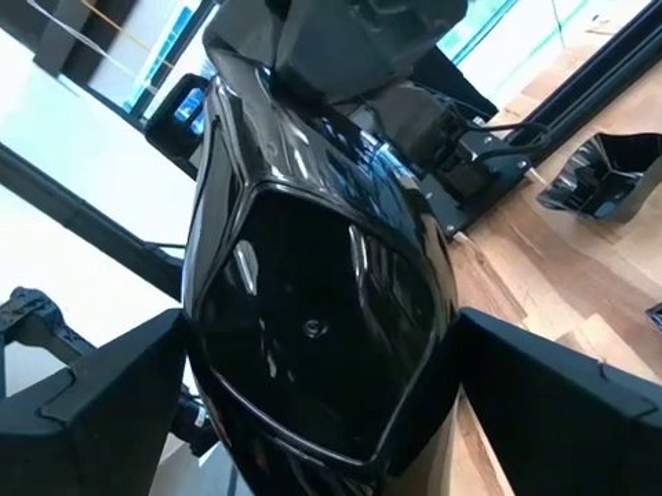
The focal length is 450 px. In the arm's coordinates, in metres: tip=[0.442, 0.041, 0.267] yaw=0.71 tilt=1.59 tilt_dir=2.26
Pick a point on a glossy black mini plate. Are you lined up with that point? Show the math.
Glossy black mini plate: pixel (311, 276)
Spot straight below the gripper: (327, 323)
Gap right in the picture ≈ 0.011 m (as if seen from straight overhead; perspective puts the point's pixel left of the landing spot)
Gap up in the picture ≈ -0.016 m (as if seen from straight overhead; perspective puts the point's pixel above the landing spot)
Picture right, in the arm's axes = (cos(yaw), sin(yaw)) = (cos(0.71), sin(0.71)) = (0.758, 0.652)
Picture up, in the arm's axes = (-sin(yaw), cos(yaw)) = (-0.652, 0.758)
Move = gap right × picture right + gap up × picture up = 0.011 × (0.758, 0.652) + (-0.016) × (-0.652, 0.758) = (0.019, -0.005) m
Goal = tip + move = (0.442, 0.041) + (0.019, -0.005) = (0.461, 0.036) m
Length of the move = √(0.019² + (-0.005)²) = 0.01965 m
Lined up (within 0.02 m)? 0.01965 < 0.02, so yes
